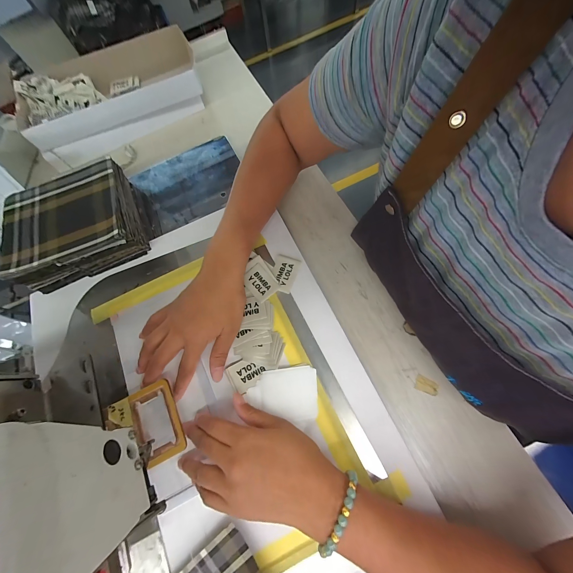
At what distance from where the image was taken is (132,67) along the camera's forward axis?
50.8 centimetres

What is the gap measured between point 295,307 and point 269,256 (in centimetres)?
8.2

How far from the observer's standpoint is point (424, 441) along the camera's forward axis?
0.280 metres

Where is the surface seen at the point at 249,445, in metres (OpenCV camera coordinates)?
(-0.034, 0.147, 0.225)

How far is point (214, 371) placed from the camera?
0.285 m

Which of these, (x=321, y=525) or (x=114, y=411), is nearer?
(x=321, y=525)

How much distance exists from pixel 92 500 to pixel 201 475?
0.325 ft

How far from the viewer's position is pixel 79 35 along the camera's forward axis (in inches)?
55.24

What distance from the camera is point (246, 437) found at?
0.230 m

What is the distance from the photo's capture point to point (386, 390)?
0.297 metres

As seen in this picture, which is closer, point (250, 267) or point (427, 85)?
point (427, 85)

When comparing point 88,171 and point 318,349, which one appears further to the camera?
point 88,171

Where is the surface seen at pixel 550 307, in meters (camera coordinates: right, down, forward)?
(0.182, 0.015, 0.168)

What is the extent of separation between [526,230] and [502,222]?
18mm

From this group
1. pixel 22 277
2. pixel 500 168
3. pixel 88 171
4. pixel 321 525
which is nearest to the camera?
pixel 500 168

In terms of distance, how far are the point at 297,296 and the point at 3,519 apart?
27.3 cm

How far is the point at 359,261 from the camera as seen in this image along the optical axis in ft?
1.161

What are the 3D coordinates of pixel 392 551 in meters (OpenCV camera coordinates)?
(0.083, 0.208, 0.192)

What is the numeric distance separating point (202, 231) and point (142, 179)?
0.159 meters

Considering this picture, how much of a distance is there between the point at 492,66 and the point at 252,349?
0.313 meters

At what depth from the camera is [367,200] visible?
31.19 inches

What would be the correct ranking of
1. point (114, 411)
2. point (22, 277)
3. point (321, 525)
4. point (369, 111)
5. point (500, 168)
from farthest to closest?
1. point (22, 277)
2. point (114, 411)
3. point (369, 111)
4. point (321, 525)
5. point (500, 168)

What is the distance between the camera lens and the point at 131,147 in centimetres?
44.6
